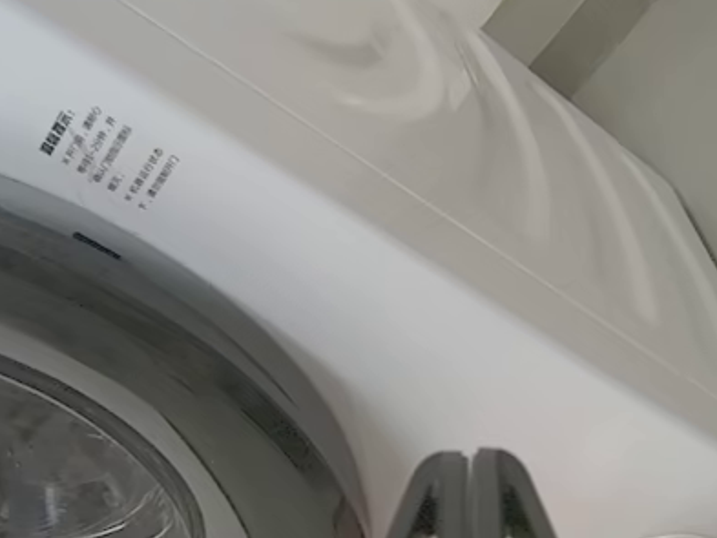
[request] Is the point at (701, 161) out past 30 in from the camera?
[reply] Yep
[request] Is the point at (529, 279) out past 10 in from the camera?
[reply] Yep
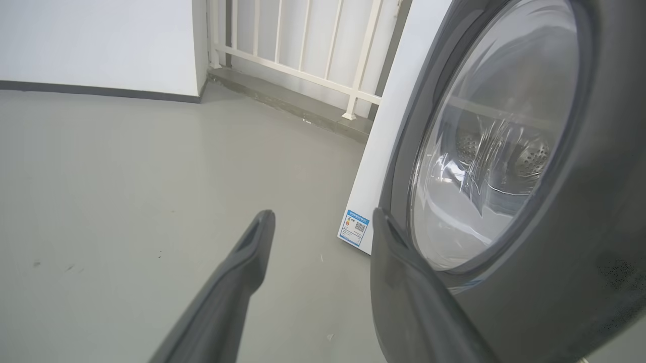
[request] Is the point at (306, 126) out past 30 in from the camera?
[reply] Yep
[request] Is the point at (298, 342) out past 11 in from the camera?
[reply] Yep
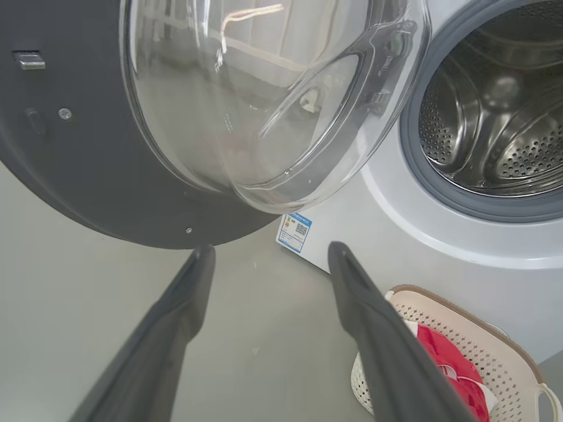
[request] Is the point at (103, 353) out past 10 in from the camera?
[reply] Yep
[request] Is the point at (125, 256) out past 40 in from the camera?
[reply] Nope
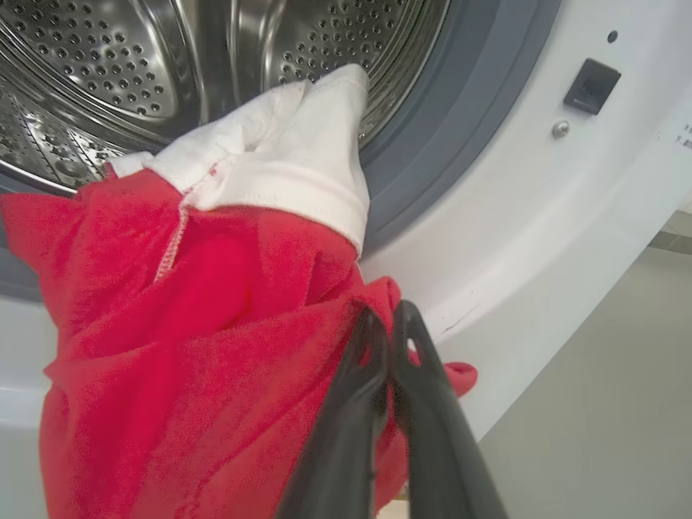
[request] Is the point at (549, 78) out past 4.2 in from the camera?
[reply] Yep
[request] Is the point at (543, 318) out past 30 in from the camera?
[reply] Nope
